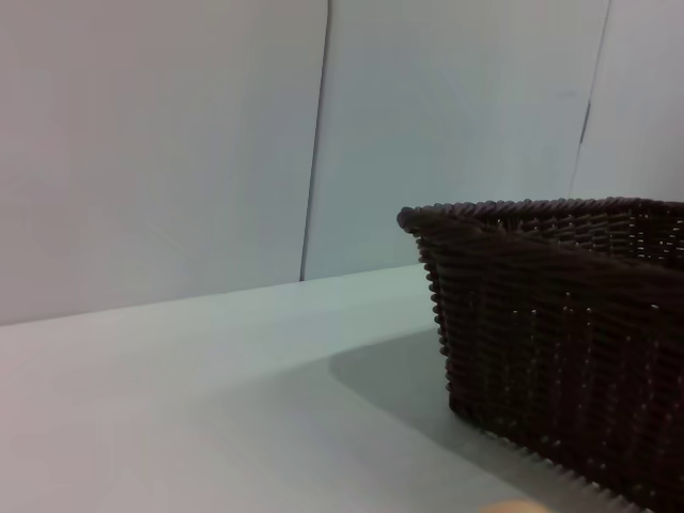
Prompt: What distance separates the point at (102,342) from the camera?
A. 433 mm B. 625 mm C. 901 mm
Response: A

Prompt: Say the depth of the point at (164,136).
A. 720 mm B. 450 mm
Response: B

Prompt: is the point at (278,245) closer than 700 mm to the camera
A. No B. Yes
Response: B

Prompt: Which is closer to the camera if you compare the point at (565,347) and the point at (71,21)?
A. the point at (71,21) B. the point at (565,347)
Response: B

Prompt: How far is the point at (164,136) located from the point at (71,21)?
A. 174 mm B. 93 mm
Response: B

